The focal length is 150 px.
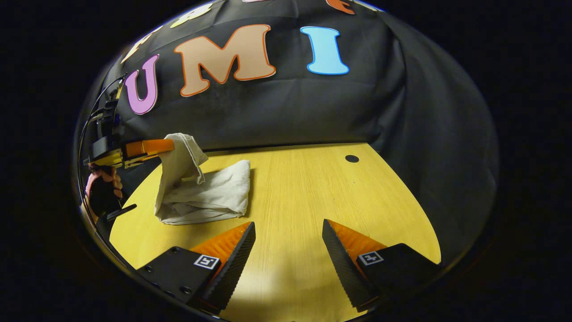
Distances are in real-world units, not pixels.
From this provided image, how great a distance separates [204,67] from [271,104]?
1.018 ft

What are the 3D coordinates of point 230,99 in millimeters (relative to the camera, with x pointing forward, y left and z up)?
(448, 206, 272)

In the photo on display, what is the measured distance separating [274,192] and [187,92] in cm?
52.7

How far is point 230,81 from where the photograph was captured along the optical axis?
1.315 feet

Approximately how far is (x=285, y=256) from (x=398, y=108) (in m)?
0.787

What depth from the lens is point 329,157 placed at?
1.745 feet

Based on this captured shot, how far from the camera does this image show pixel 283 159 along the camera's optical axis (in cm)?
54.7

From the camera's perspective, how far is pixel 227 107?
1.528ft

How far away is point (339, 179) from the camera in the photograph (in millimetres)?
422

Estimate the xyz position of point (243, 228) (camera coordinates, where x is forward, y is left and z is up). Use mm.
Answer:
(128, 44, -74)

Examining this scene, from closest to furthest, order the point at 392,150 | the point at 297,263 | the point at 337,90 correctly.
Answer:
the point at 297,263 → the point at 337,90 → the point at 392,150

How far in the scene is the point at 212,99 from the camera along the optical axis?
43.2cm

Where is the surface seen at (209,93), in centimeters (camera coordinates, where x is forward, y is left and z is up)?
(41.4, 28.6, 29.9)

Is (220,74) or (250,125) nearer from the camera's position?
(220,74)

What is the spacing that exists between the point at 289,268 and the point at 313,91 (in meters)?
0.593

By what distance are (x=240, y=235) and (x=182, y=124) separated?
60.5 cm

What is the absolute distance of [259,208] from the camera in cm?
35.4

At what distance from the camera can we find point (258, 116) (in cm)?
50.5

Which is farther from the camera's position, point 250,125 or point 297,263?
point 250,125

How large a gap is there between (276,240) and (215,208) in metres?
0.180

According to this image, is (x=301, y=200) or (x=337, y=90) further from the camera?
(x=337, y=90)

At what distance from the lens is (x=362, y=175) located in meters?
0.427

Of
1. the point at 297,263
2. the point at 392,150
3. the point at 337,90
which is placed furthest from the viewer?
the point at 392,150
